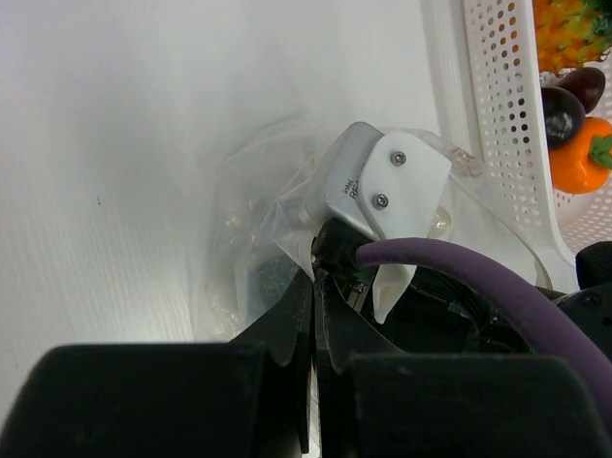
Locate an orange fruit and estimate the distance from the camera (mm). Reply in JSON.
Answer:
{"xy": [581, 158], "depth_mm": 399}

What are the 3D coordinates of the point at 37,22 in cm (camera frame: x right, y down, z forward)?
(-17.1, -13.2, 24.2)

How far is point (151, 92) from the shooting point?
0.273 meters

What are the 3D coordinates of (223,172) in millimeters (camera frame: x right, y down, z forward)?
(-65, -44, 298)

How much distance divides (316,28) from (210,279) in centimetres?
22.9

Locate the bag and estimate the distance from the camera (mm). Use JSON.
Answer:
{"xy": [239, 206], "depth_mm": 306}

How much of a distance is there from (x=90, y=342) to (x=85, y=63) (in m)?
0.196

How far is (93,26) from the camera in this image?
25.5cm

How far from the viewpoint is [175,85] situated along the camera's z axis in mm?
279

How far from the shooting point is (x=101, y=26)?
25.7cm

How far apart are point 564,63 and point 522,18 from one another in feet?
0.277

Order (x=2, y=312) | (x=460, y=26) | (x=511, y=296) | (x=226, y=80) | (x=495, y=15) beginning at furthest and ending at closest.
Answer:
(x=460, y=26), (x=495, y=15), (x=226, y=80), (x=2, y=312), (x=511, y=296)

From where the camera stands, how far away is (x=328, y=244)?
5.21 inches

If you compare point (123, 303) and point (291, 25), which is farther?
point (291, 25)

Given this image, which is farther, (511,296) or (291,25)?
(291,25)

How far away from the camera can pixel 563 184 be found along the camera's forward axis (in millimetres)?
421

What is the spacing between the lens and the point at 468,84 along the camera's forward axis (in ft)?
1.303

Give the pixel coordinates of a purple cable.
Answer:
[481, 279]

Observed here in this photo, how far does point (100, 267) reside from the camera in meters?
0.267
